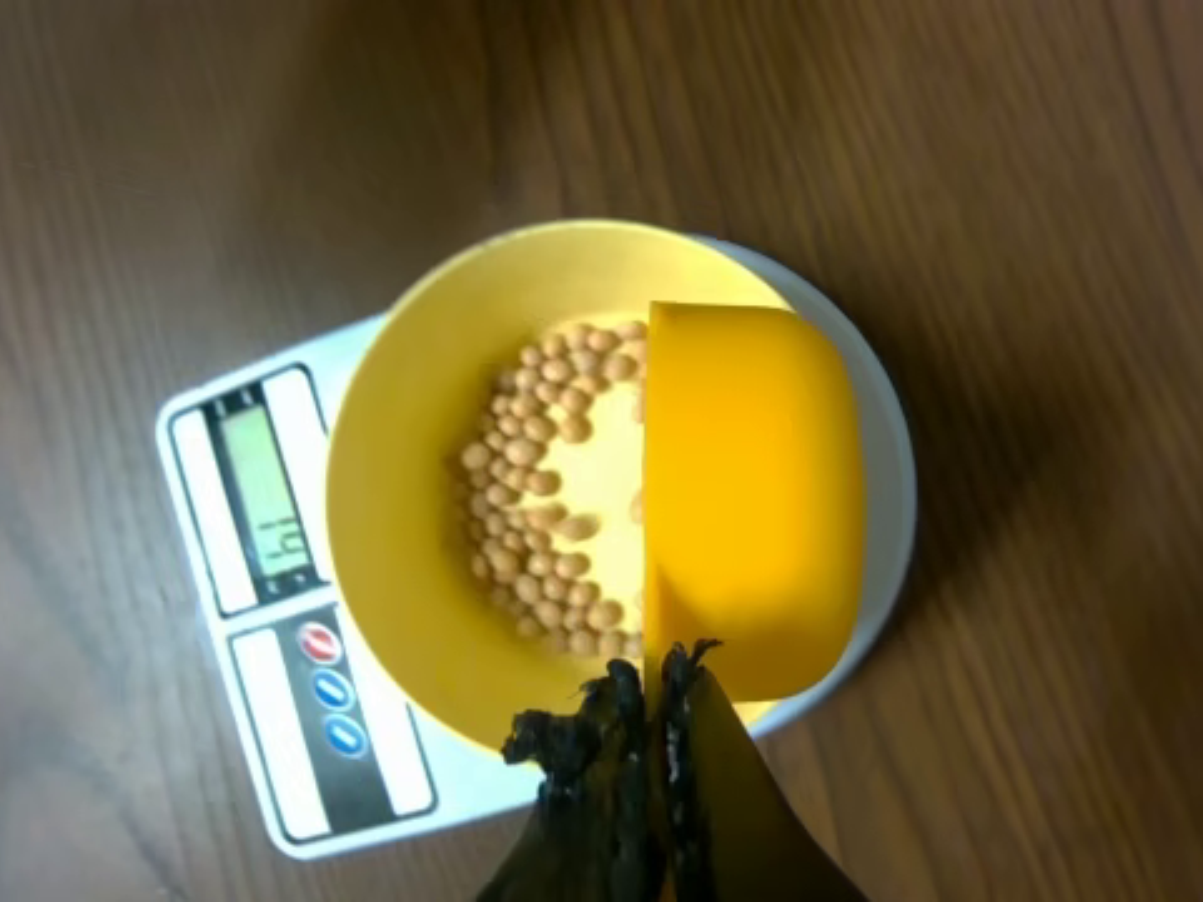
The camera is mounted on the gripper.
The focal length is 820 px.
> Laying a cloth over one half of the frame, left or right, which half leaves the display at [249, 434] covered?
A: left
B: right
A
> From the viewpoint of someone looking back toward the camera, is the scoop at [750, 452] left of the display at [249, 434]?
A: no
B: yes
B
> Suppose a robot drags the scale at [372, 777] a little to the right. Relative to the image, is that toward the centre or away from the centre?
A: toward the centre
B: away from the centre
A
